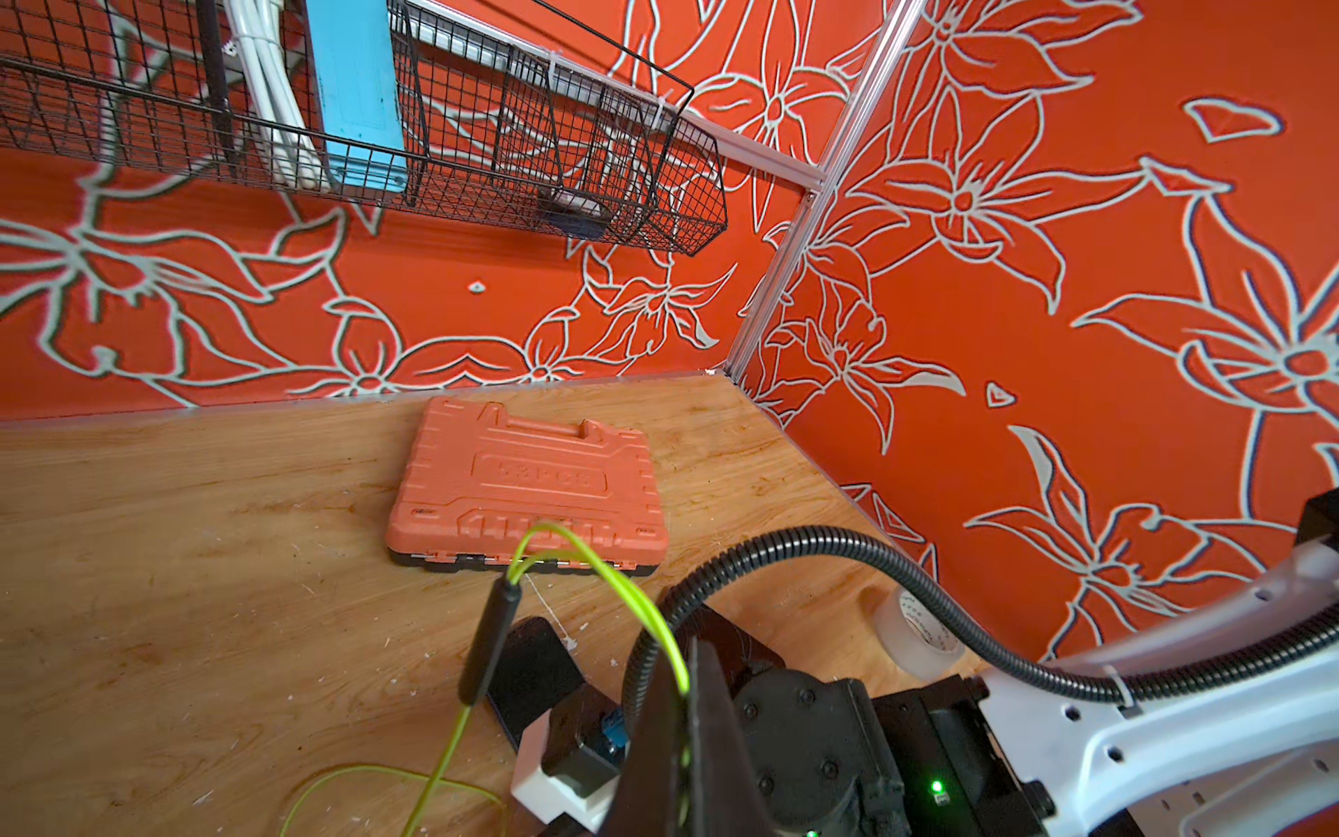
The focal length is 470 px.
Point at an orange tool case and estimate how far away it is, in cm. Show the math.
Pixel: (499, 472)
Opposite edges: (402, 480), (660, 505)
Apparent size = √((660 − 402)² + (505 − 480)²) = 259 px
Actual size ≈ 26.2 cm
Depth = focal length × actual size ÷ apparent size = 470 × 26.2 ÷ 259 = 47.5 cm
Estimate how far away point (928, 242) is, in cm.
75.7
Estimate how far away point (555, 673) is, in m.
0.409
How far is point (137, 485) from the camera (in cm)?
40.1
